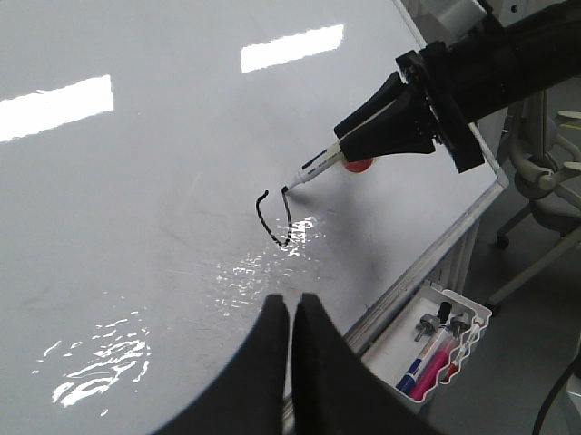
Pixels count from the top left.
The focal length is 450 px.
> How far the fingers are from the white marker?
286mm.
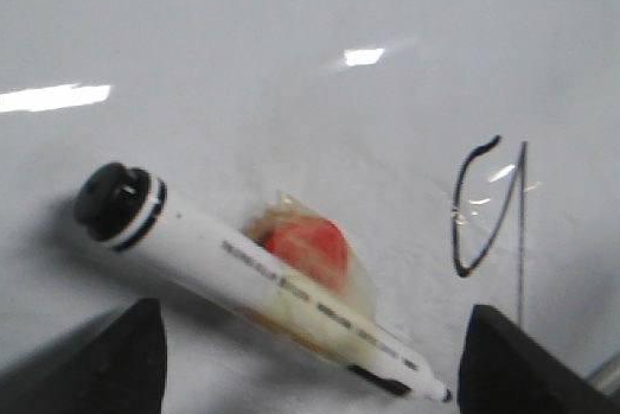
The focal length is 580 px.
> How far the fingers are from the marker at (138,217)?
43mm.
